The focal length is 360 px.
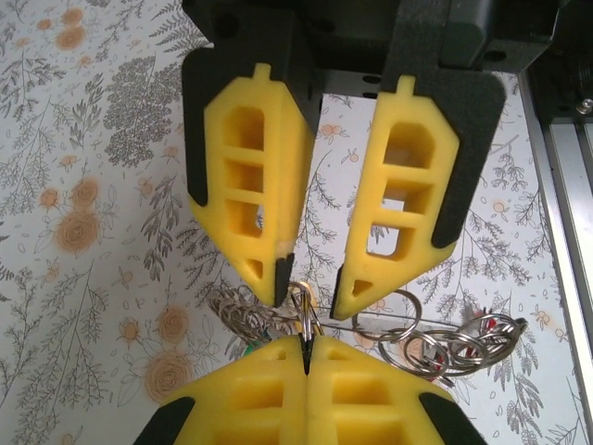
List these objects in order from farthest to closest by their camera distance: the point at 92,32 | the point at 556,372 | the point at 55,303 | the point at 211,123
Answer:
the point at 92,32 → the point at 55,303 → the point at 556,372 → the point at 211,123

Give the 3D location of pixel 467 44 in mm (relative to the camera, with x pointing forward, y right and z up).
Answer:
(73, 34, 36)

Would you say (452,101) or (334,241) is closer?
(452,101)

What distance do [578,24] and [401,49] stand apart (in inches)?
14.63

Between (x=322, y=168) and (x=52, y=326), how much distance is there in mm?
284

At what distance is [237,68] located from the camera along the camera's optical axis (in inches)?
3.33

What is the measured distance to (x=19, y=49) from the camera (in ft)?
1.53

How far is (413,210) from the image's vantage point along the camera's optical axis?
0.306ft

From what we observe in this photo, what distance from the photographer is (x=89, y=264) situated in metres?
0.34

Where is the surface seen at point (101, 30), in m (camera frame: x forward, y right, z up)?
(0.463, -0.257, 0.250)

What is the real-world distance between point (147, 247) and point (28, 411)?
0.520ft

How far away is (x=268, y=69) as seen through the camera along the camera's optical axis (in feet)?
0.28

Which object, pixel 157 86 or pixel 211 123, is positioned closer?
pixel 211 123

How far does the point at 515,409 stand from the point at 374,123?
0.27m

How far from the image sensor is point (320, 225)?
1.069 feet

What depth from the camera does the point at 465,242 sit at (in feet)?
1.00

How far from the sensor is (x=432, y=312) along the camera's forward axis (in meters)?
0.29
